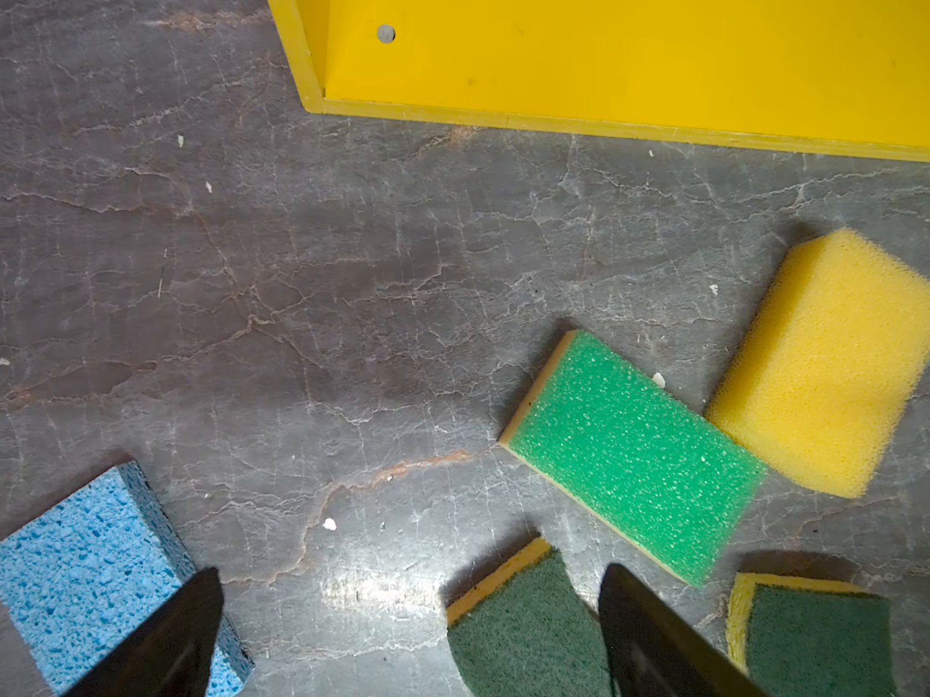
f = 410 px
The bright green sponge at x=601, y=429 — how long is it, in inches? Number only.
=> 4.6
Set the gripper width for the bright green sponge at x=601, y=429: how wide is it, in inches? Number only.
=> 2.6
How far apart, point to point, are the dark green sponge at x=817, y=635 and the bright green sponge at x=601, y=429, in inches? Number only.
=> 5.4
